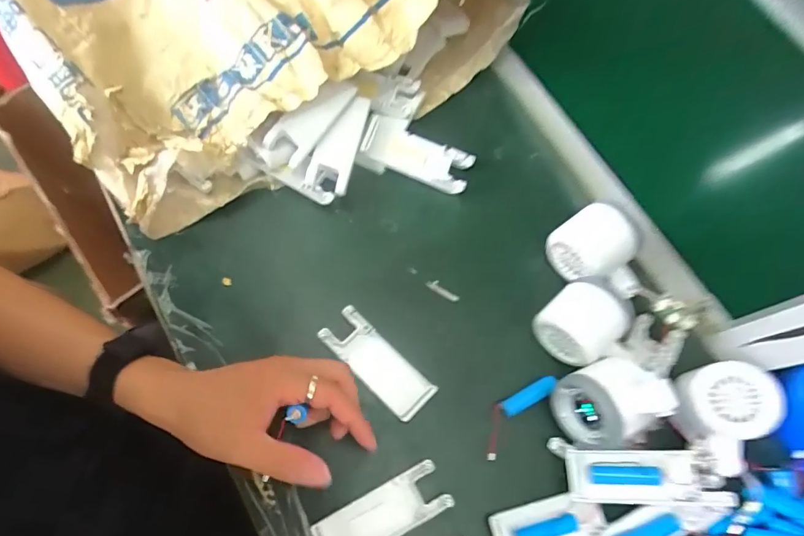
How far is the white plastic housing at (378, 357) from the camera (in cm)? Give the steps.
Edges: (322, 328), (414, 417)
True span ≈ 10.9 cm
Span in pixels = √((414 - 322)² + (417 - 328)²) = 128 px
Focal length ≈ 450 px
Depth = focal length × true span / span in pixels = 450 × 10.9 / 128 = 38.3 cm
